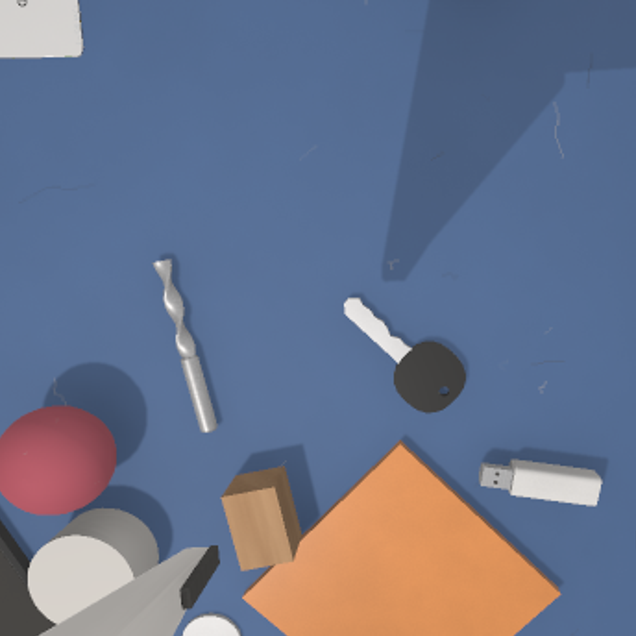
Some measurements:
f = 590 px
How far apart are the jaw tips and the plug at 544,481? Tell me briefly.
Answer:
About 10.8 centimeters straight-line.
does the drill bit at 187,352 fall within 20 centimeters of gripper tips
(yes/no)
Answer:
yes
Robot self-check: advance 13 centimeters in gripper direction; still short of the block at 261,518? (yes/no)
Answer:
no
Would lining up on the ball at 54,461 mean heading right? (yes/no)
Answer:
no
